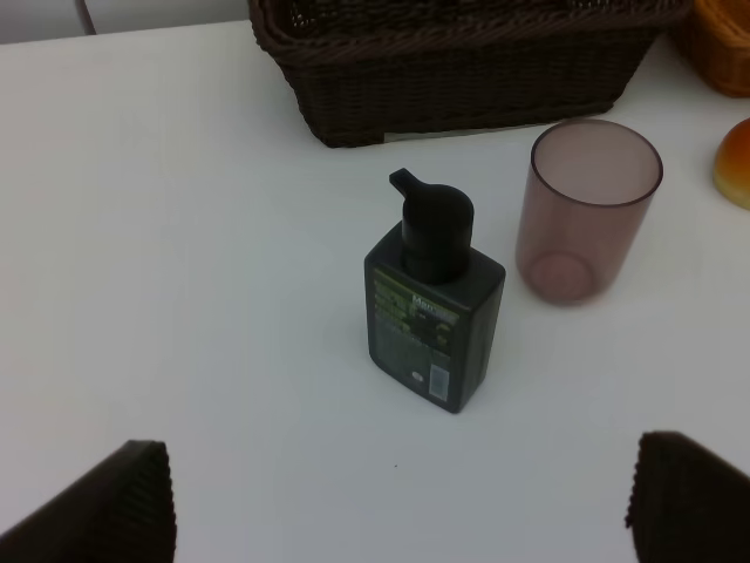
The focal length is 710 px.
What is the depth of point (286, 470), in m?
0.383
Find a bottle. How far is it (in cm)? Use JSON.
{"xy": [434, 290], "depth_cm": 32.4}
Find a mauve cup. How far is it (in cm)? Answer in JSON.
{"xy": [594, 175], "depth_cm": 41.0}
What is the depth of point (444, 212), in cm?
30.1
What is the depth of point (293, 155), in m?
0.537
